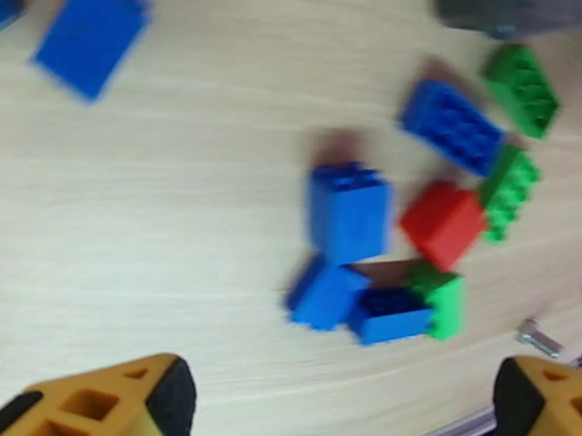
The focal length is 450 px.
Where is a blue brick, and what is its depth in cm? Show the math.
Location: (350, 197)
Edges: (350, 163), (350, 262)
Size in the image = 262 - 163 = 99 px
Real size ≈ 4.9 cm
Distance = focal length × real size / size in the image = 450 × 4.9 / 99 = 22.3 cm
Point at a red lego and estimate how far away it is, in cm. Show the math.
Location: (445, 221)
Edges: (419, 251), (469, 191)
Size in the image = √((469 - 419)² + (251 - 191)²) = 78 px
Real size ≈ 4.4 cm
Distance = focal length × real size / size in the image = 450 × 4.4 / 78 = 25.4 cm
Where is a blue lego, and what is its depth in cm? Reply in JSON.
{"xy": [102, 19], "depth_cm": 13.5}
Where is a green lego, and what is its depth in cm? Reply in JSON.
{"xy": [516, 80], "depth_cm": 26.0}
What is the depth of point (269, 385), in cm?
25.3
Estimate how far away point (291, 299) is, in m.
0.241
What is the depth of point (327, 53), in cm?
21.6
